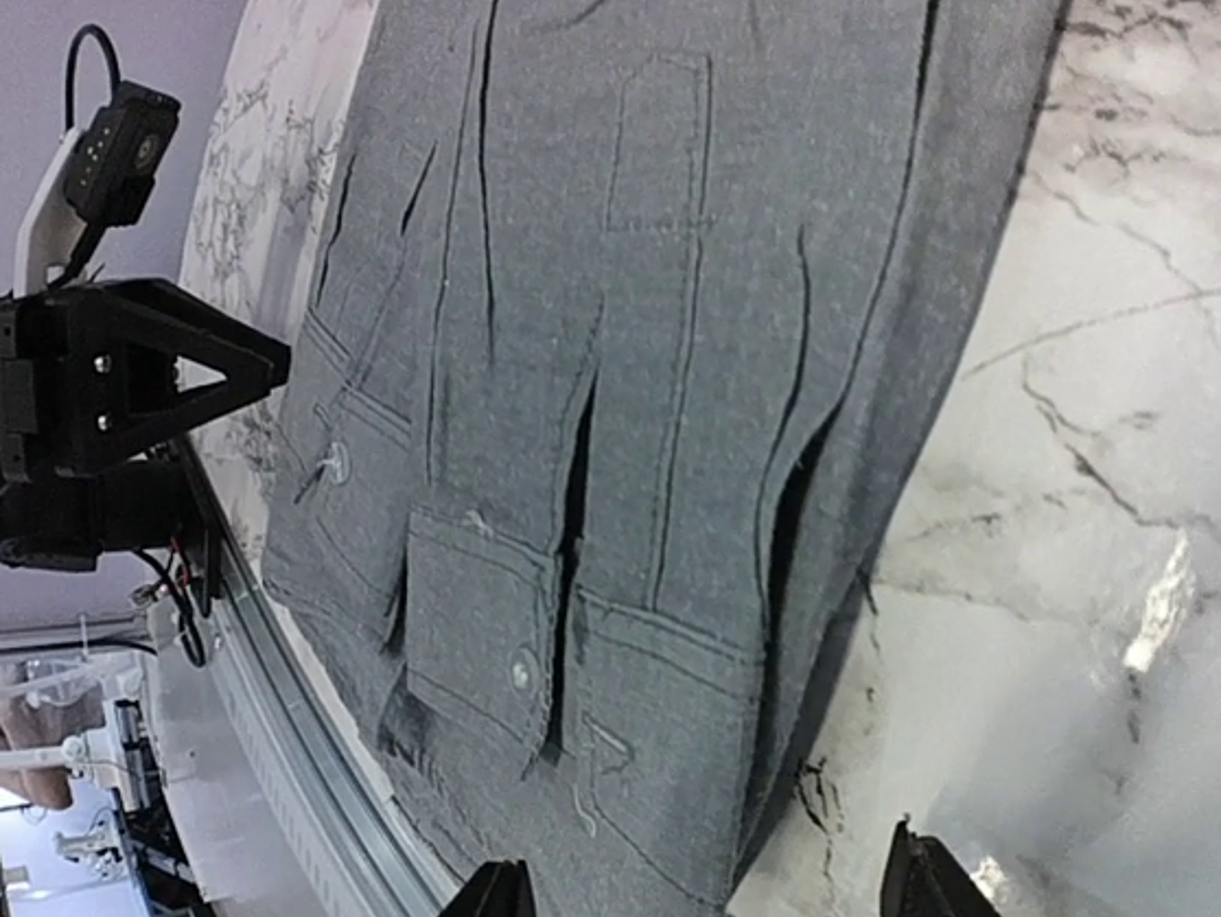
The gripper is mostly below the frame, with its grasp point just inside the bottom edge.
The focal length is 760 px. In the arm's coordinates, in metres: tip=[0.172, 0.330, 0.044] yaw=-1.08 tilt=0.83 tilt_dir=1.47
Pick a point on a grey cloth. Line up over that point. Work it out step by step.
Grey cloth: pixel (659, 248)
Going straight down, the gripper lands at: (826, 816)
Offset right in the image ≈ -0.030 m
Offset up in the image ≈ 0.100 m
Image right, in the arm's axes = (cos(yaw), sin(yaw)) = (cos(-1.08), sin(-1.08)) = (0.471, -0.882)
Image up, in the arm's axes = (-sin(yaw), cos(yaw)) = (0.882, 0.471)
Move = offset right × image right + offset up × image up = -0.030 × (0.471, -0.882) + 0.100 × (0.882, 0.471) = (0.074, 0.074) m
Target = tip + move = (0.172, 0.330) + (0.074, 0.074) = (0.246, 0.404) m
Length of the move = √(0.074² + 0.074²) = 0.105 m
Lined up before moving (within 0.02 m)? 0.105 ≥ 0.02, so no
